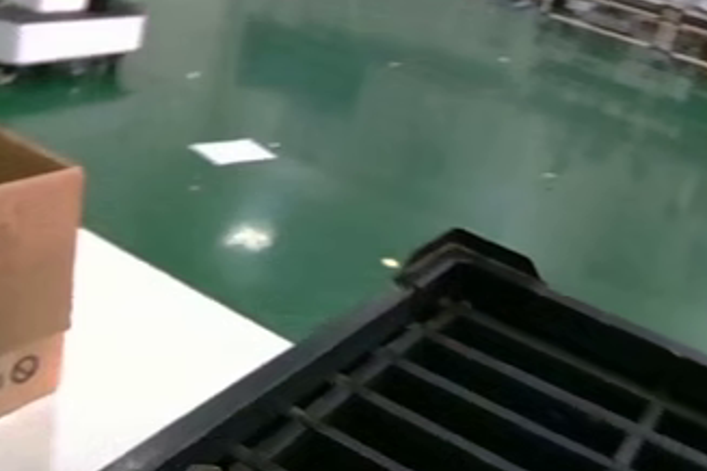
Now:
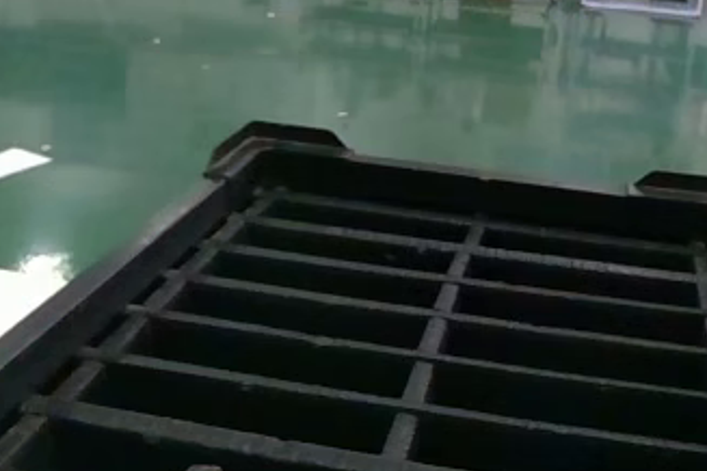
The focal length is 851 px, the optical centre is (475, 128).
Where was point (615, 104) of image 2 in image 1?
out of view
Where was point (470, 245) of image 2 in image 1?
[644, 427]
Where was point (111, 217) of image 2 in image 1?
[313, 224]
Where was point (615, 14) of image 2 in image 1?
out of view
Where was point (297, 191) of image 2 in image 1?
[481, 311]
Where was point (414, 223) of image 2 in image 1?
[590, 382]
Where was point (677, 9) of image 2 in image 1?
out of view
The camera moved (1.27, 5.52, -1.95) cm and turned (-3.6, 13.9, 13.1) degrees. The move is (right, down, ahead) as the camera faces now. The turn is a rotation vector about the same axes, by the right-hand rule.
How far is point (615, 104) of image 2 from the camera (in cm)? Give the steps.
Same point in image 1: out of view, so can't triangulate
Depth by eye ≈ 387.4 cm
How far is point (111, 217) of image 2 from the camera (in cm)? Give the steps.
Same point in image 1: (313, 224)
Lens distortion: small
Corrected for the turn = (313, 224) rotated by (3.6, -13.9, -13.1) degrees = (110, 237)
Parallax in y = 237 - 217 = 20 px
Pixels from centre = 237 - 128 = 109 px
Depth = (focal length × move down - pixels from centre × move ahead) / parallax = (851 × 5.52 - 109 × (-1.95)) / 20 = (4697.52 - (-212.55)) / 20 = 4910.07 / 20 = 245.5 cm
